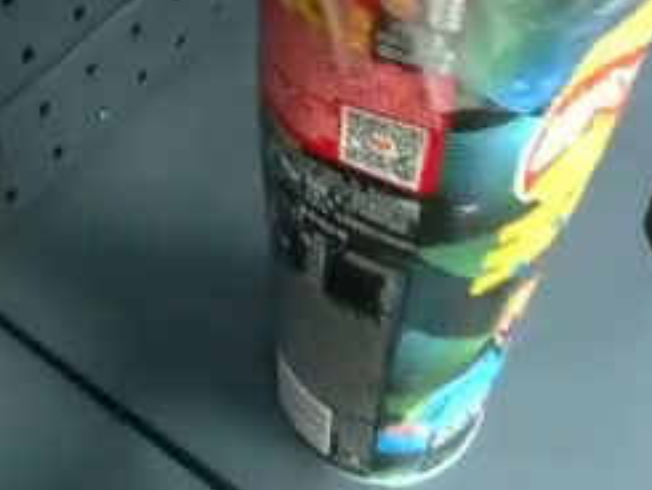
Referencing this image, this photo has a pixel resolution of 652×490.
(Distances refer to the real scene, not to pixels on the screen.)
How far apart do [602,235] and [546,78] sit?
21.1 cm

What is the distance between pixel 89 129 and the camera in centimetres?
34.5

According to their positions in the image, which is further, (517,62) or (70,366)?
(70,366)

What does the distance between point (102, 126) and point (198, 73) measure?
0.175ft

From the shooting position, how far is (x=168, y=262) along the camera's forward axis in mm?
321

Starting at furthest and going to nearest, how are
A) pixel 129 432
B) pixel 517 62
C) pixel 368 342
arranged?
pixel 129 432 > pixel 368 342 > pixel 517 62

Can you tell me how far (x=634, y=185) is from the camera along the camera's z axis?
0.345 meters

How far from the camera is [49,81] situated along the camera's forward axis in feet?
1.032

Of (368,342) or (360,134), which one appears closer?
(360,134)

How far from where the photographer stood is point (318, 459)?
279 millimetres

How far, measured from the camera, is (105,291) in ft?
1.027

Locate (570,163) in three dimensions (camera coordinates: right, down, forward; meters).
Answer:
(0.042, -0.014, 0.156)

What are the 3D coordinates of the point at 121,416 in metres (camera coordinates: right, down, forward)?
(-0.069, 0.058, 0.290)

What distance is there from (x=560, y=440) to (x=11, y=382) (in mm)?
181

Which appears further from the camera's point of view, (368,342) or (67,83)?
(67,83)

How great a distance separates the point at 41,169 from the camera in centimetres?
33.1

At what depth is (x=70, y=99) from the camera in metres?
0.329

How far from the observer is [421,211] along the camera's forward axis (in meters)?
0.157

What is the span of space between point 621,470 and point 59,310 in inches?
7.62

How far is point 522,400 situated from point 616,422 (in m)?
0.029

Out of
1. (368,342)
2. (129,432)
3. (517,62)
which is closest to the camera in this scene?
(517,62)

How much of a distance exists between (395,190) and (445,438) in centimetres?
11.7

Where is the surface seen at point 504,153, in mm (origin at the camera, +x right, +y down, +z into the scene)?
(28, -15, 145)
